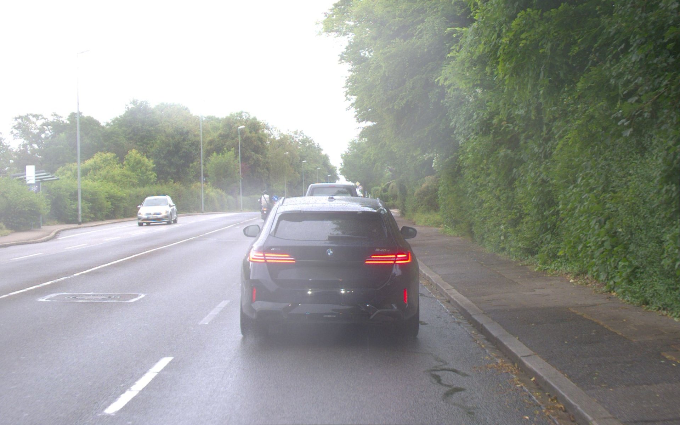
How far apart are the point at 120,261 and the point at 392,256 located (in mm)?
15720

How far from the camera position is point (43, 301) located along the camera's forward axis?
1682cm

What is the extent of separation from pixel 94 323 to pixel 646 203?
21.7ft

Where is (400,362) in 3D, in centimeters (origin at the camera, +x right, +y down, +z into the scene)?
(60, 146, 1157)

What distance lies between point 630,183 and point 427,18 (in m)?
16.9

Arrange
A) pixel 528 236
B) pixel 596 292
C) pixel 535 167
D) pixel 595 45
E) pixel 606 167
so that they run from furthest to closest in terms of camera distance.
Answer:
1. pixel 528 236
2. pixel 535 167
3. pixel 596 292
4. pixel 606 167
5. pixel 595 45

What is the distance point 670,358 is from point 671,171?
8.36ft

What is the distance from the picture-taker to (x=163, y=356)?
11384mm

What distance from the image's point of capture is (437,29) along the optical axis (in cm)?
2922

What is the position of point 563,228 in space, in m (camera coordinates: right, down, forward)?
(3.92, 0.35, 21.07)

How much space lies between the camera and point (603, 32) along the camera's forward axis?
12.8 metres

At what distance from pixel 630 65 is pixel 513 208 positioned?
35.4 ft

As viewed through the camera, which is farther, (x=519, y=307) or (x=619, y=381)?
(x=519, y=307)

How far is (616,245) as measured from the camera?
601 inches

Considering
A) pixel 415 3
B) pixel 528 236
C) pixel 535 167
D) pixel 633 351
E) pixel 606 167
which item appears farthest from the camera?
pixel 415 3

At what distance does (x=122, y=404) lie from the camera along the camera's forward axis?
28.9 feet

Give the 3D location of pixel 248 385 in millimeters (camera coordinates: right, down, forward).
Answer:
(-854, 1676, 11573)

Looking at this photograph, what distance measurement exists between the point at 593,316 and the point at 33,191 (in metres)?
46.8

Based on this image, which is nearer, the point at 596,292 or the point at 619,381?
the point at 619,381

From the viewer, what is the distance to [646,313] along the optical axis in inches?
553

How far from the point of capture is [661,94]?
12.2 metres

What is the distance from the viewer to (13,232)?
49871 millimetres

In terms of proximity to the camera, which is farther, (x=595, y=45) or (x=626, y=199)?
(x=626, y=199)
